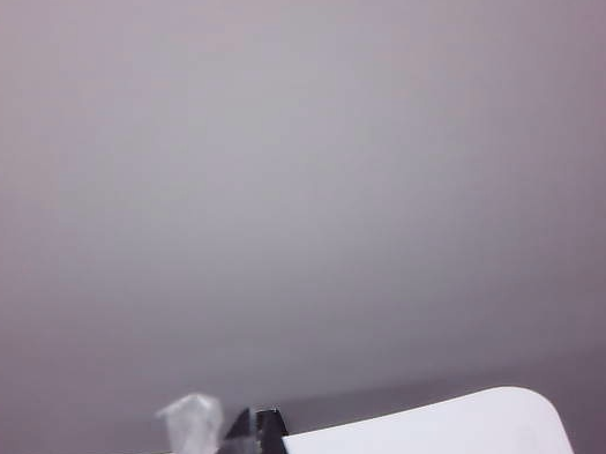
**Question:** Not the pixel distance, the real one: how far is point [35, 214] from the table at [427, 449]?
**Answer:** ~72.1 centimetres

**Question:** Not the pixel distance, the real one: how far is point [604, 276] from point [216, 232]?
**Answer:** ~59.4 centimetres

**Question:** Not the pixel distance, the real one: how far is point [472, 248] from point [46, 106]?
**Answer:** ~66.9 centimetres

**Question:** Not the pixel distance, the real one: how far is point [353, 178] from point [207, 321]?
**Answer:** ~39.2 centimetres

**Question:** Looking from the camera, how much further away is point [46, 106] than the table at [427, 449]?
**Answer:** ~25.0 centimetres

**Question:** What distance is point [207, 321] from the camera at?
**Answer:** ~95.5 centimetres

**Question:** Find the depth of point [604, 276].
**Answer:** ~77.4 centimetres

